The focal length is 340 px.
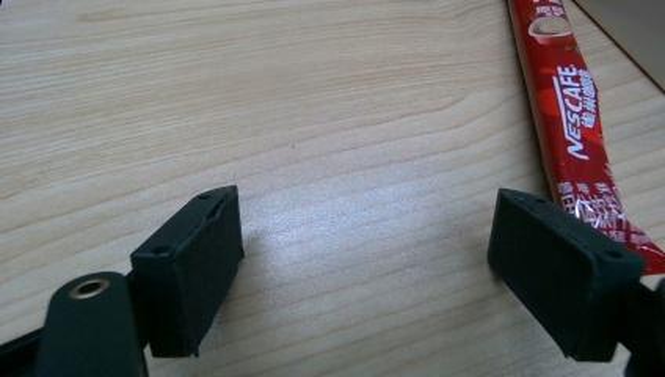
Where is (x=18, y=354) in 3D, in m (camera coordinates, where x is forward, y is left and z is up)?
(0.055, 0.051, -0.027)

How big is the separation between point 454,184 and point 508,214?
36mm

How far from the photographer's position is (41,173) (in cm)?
11.8

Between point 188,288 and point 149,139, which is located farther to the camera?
point 149,139

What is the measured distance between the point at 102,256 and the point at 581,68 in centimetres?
17.7

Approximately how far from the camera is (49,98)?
13.4 centimetres

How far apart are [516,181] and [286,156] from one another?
0.081 m

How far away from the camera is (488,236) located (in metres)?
0.108

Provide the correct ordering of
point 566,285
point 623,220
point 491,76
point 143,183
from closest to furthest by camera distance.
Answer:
point 566,285
point 623,220
point 143,183
point 491,76

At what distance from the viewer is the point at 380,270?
0.102 metres

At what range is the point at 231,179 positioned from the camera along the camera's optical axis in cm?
11.7

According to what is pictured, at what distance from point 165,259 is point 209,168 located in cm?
6.3

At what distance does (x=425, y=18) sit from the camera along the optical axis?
159 millimetres

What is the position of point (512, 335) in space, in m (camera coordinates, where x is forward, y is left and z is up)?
(0.094, -0.050, -0.041)

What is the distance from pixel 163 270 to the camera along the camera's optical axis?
0.062 m

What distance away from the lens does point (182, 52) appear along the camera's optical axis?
0.147 metres

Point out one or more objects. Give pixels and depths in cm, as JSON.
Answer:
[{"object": "red coffee stick", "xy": [574, 129], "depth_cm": 11.3}]

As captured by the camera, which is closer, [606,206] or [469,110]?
[606,206]
